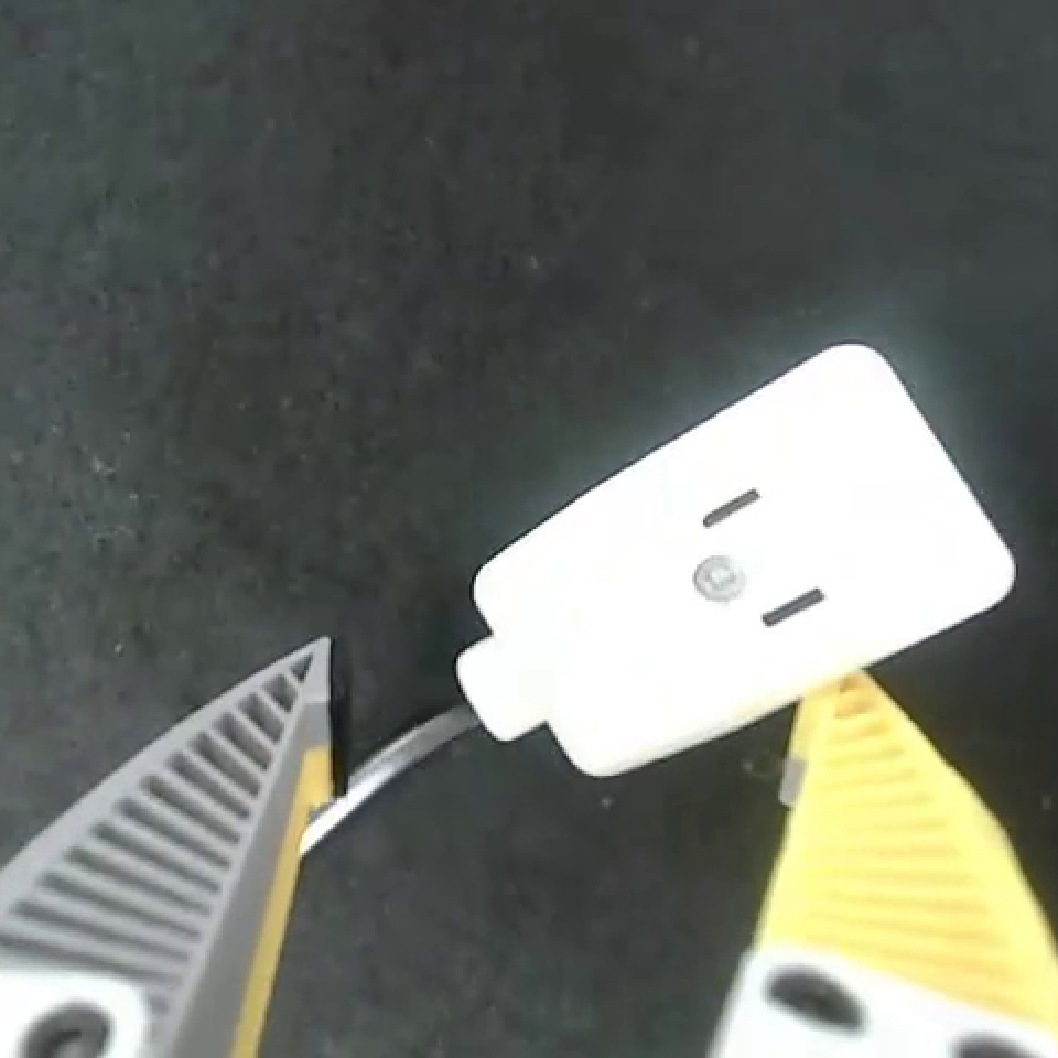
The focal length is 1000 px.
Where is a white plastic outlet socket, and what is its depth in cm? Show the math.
Location: (805, 534)
Edges: (488, 727), (946, 455)
Span in the image = sqrt((946 - 488)**2 + (727 - 455)**2) = 533 px
True span ~ 5.5 cm
Distance = focal length * true span / span in the image = 1000 * 5.5 / 533 = 10.3 cm
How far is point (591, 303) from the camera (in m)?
0.12
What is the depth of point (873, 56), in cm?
11.4
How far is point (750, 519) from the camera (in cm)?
10.3
